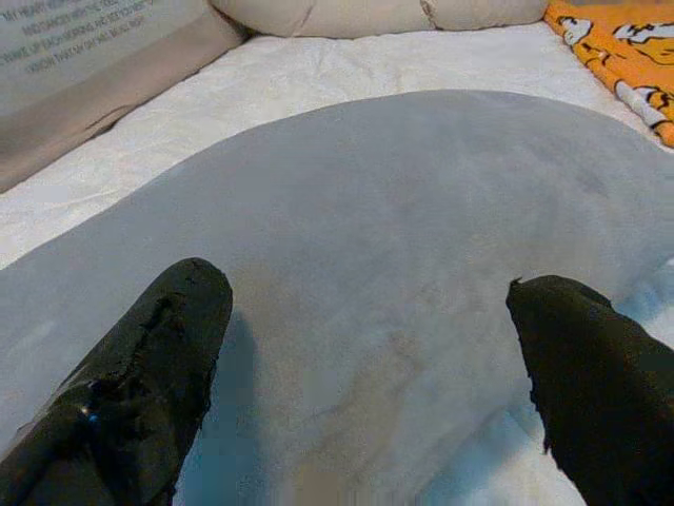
The front-to-back separation from point x=610, y=311 back to point x=226, y=79 is 70.0 cm.
From point x=226, y=79 to point x=194, y=264 it is 76.9 cm.
In camera coordinates, point x=651, y=392 has a depth of 6.1 cm.
The estimated depth of point x=194, y=264 from the camera is 9.7 cm.
As the crow flies, point x=221, y=248 to point x=436, y=160 is 10.2 cm.
The distance from the camera to point x=221, y=248 is 15.0 cm.
